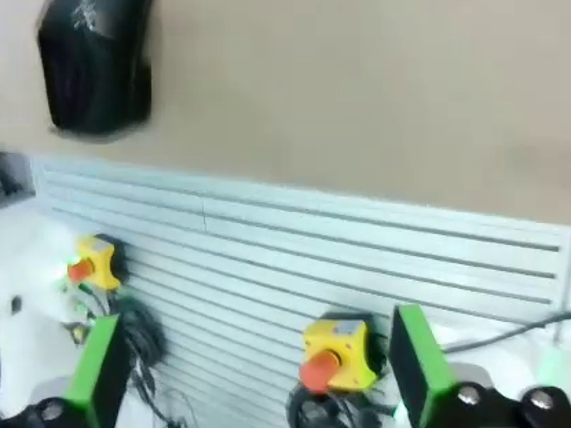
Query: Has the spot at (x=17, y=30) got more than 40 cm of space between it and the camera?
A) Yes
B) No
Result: A) Yes
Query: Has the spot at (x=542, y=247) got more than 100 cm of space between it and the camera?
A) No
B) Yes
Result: A) No
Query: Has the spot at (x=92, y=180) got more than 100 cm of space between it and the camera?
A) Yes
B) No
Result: B) No
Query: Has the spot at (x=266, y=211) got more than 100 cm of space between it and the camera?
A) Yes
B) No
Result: B) No
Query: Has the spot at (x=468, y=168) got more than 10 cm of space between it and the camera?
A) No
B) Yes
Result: B) Yes
